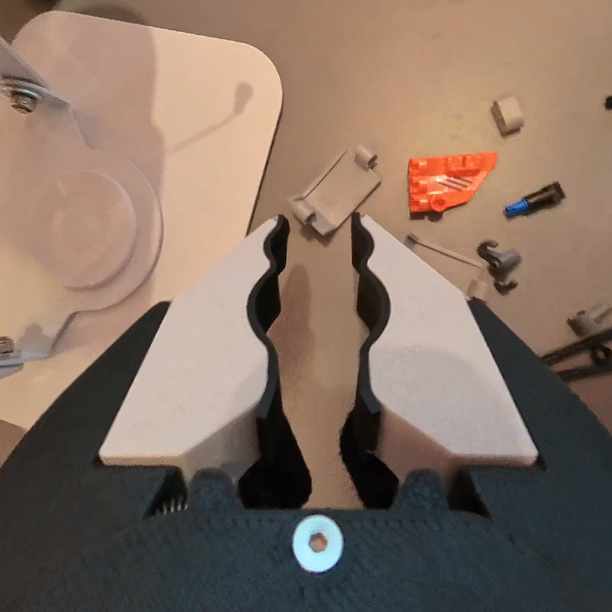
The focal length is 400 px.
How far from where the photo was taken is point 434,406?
0.236 ft

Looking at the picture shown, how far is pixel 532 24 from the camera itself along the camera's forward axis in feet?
0.543

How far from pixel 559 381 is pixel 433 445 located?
1.15 inches

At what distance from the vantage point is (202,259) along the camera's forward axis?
205mm

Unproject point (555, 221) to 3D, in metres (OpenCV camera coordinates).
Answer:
(0.110, -0.038, 0.170)

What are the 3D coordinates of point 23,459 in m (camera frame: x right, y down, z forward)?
(-0.043, 0.023, 0.067)

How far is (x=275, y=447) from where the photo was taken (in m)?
0.204

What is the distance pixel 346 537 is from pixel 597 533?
3.4 centimetres

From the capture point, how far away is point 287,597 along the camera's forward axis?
49 millimetres

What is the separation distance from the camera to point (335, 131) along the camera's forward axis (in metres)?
0.189

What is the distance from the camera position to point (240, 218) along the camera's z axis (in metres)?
0.200

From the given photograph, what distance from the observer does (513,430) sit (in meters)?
0.068

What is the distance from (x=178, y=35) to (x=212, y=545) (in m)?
0.233

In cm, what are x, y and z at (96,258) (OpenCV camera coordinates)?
(-10.6, -2.6, 21.0)

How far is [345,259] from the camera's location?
0.192 m
